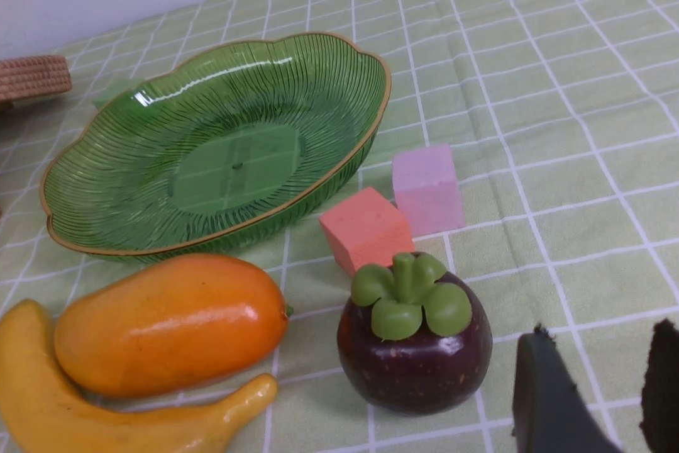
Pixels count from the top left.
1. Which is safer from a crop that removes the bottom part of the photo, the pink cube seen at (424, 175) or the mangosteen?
The pink cube
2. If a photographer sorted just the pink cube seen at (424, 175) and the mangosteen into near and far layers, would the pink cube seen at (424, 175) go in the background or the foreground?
The background
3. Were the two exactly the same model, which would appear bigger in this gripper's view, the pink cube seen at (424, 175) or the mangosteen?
The mangosteen
